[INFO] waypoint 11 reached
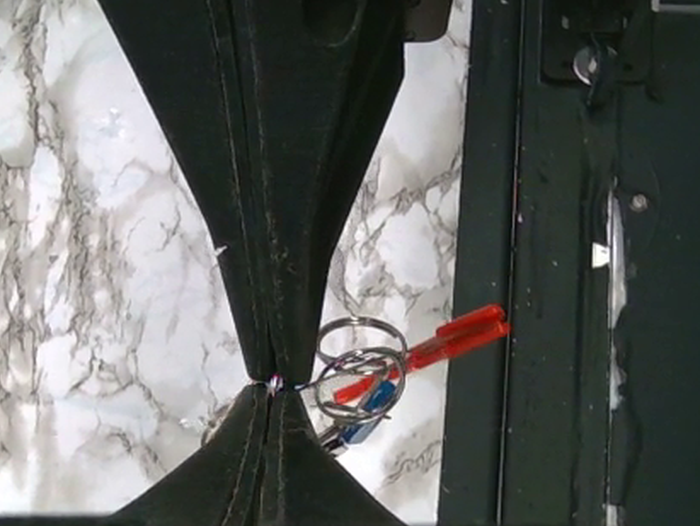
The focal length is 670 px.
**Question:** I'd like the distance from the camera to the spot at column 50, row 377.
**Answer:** About 17.0in

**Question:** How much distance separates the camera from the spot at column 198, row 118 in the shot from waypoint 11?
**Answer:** About 4.2in

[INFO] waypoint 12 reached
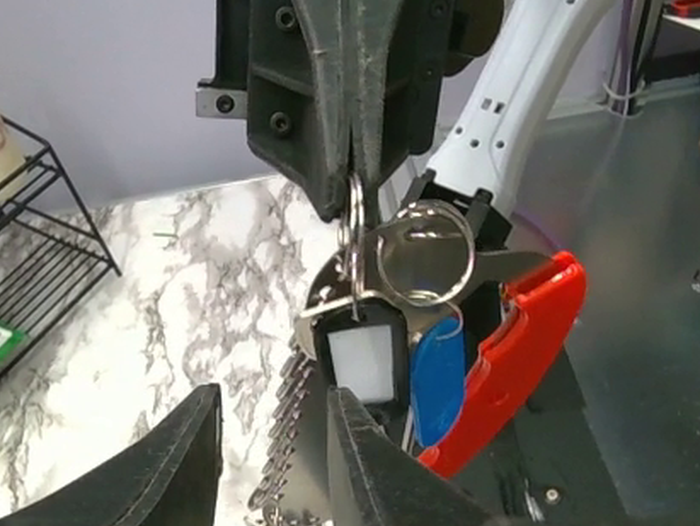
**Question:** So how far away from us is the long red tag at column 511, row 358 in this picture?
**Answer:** About 7.1in

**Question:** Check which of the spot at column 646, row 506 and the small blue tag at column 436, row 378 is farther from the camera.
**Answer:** The spot at column 646, row 506

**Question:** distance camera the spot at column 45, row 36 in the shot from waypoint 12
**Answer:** About 27.1in

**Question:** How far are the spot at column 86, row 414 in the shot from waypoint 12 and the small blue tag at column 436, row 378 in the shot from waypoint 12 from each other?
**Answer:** About 19.5in

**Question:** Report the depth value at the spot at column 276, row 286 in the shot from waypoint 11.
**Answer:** About 5.0in

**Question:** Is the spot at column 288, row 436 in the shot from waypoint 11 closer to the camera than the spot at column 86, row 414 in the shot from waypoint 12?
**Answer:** Yes

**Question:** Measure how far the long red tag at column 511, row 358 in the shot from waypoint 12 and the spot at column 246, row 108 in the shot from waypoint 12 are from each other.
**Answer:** About 4.6in

